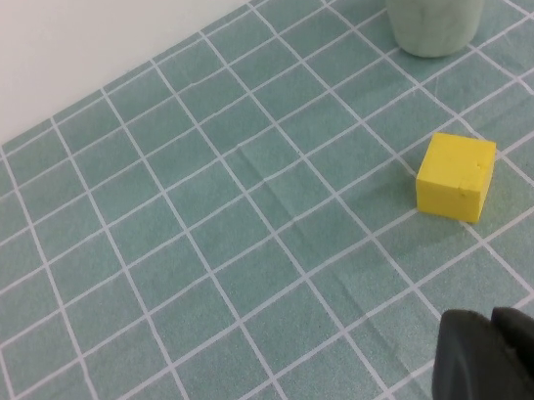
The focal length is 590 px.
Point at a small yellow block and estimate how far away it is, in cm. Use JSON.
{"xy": [455, 174], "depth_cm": 34.3}
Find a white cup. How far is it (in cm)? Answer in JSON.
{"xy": [435, 3], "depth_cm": 40.1}
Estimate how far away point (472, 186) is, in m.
0.336
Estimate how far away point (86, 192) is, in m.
0.462
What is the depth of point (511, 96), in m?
0.410
